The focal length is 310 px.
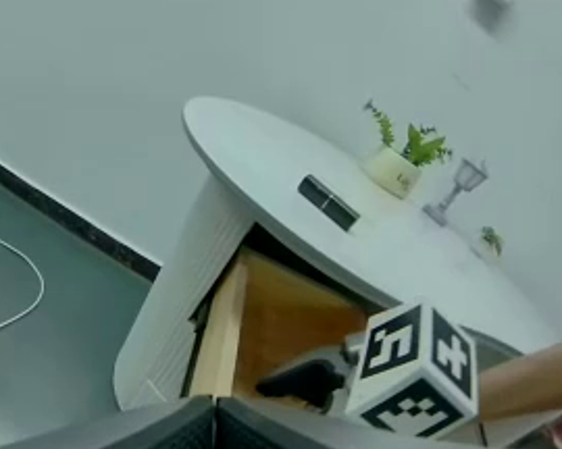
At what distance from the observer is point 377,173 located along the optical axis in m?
0.71

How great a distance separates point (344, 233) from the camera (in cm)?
34.0

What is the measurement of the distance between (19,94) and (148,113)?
1.763ft

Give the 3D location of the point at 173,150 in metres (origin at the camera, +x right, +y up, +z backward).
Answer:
(-0.315, 0.226, -0.893)

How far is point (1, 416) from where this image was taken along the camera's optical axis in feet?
1.60

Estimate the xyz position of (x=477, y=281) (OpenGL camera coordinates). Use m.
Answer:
(0.381, -0.104, -0.573)

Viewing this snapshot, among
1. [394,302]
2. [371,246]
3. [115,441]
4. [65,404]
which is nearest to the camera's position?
[115,441]

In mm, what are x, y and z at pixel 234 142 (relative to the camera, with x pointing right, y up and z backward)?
(-56, 102, -380)

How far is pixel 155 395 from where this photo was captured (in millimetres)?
522

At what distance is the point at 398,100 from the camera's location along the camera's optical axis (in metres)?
0.79

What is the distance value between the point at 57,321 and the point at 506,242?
140.9 centimetres

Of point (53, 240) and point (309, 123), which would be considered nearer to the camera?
point (309, 123)

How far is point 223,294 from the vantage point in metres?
0.41

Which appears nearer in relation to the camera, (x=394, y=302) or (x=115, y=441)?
(x=115, y=441)

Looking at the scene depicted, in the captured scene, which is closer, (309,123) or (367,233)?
(367,233)

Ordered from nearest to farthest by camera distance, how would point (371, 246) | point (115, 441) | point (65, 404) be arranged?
point (115, 441) → point (371, 246) → point (65, 404)

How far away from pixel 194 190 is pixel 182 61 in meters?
0.38

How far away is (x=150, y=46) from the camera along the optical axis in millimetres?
766

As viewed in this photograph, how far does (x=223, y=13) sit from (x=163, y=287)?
0.70 metres

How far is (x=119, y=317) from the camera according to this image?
0.93 meters

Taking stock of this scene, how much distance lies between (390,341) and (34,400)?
2.810 feet

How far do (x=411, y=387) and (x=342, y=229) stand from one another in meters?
0.19

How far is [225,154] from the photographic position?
329 millimetres
